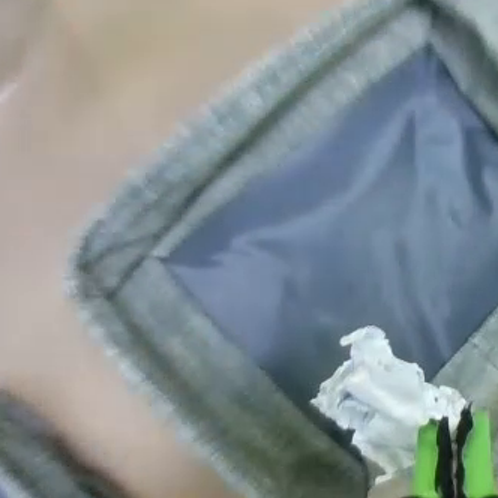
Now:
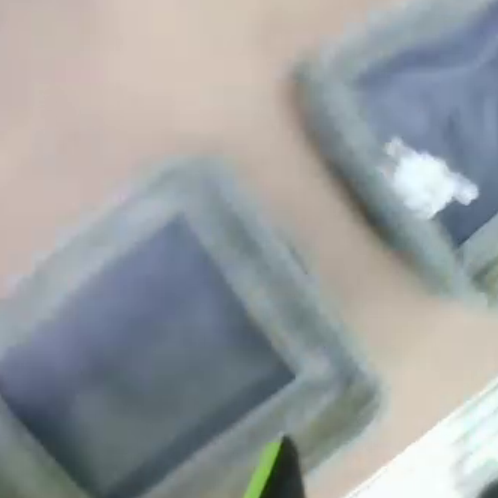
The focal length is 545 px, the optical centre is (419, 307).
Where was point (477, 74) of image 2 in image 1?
[353, 206]
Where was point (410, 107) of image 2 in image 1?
[257, 279]
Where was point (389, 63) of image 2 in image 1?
[216, 224]
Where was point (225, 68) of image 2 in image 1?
[19, 275]
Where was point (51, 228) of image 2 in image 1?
out of view
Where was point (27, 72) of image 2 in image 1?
out of view
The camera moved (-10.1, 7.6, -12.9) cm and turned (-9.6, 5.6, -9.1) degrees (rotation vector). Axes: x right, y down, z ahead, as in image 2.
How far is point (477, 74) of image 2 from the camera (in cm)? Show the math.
Match in image 1: (353, 206)
Lens distortion: too large to triangulate
Depth by eye ≈ 41.7 cm
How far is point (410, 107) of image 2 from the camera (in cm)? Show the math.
Match in image 1: (257, 279)
Lens distortion: too large to triangulate
Depth by eye ≈ 40.0 cm
